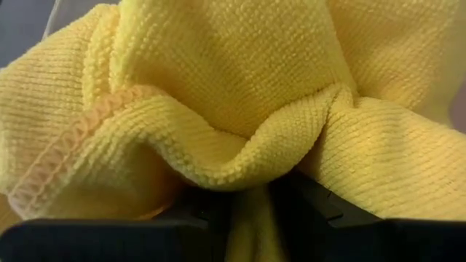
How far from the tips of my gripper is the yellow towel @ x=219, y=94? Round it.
2 in

